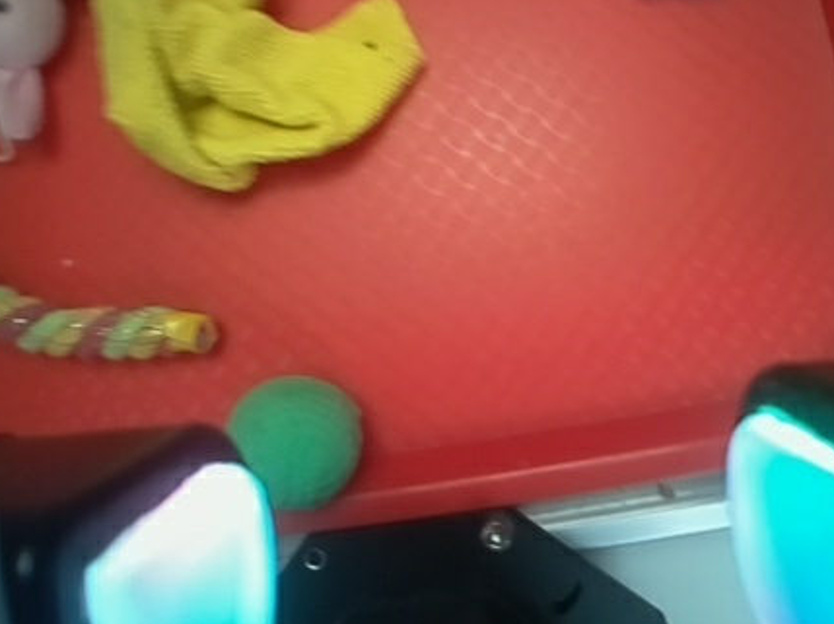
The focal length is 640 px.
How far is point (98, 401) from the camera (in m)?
0.216
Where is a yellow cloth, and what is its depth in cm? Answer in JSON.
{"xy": [218, 92], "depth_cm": 19.8}
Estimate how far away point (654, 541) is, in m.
0.218
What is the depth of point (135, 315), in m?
0.209
